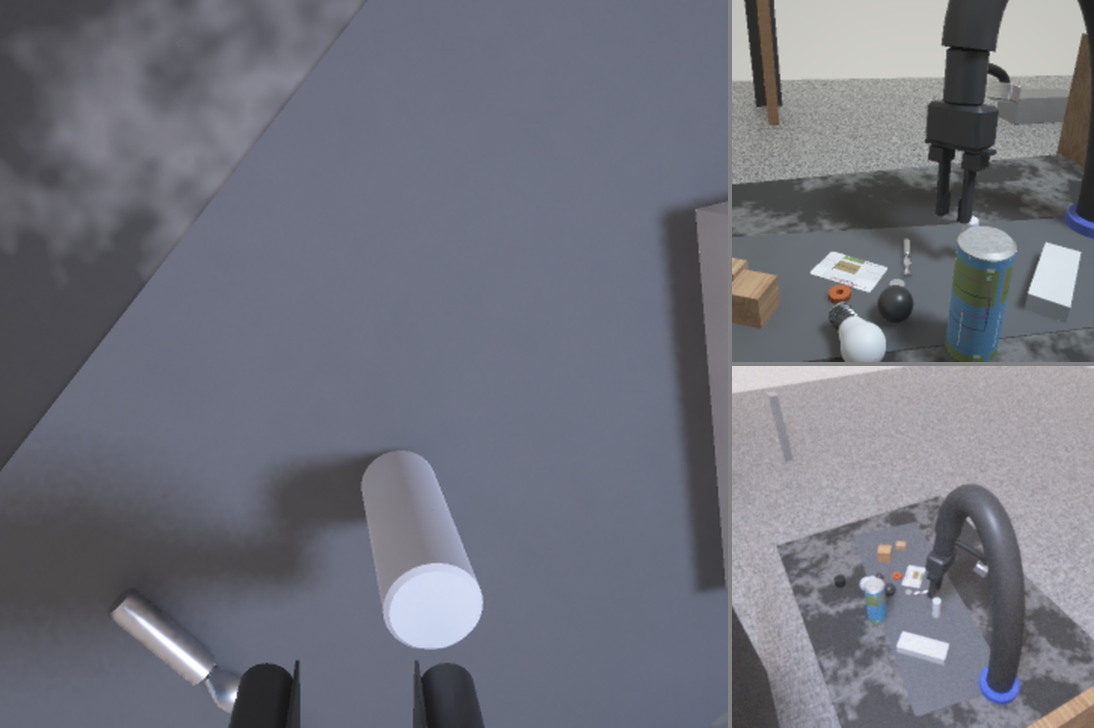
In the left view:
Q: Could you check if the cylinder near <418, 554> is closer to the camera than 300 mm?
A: yes
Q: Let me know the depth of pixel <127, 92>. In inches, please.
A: 7.2 in
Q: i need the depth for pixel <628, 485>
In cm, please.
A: 22.5 cm
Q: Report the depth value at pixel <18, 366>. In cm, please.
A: 20.1 cm
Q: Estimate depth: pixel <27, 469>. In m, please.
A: 0.208 m
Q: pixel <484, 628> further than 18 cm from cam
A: yes
